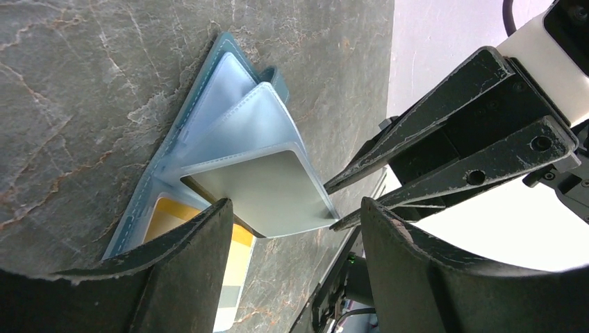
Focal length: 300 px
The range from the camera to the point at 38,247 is 98 millimetres.
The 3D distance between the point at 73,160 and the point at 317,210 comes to 111 millimetres.
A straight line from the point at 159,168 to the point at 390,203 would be 121 millimetres long.
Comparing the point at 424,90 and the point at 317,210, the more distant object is the point at 424,90.
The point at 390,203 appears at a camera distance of 170 millimetres.
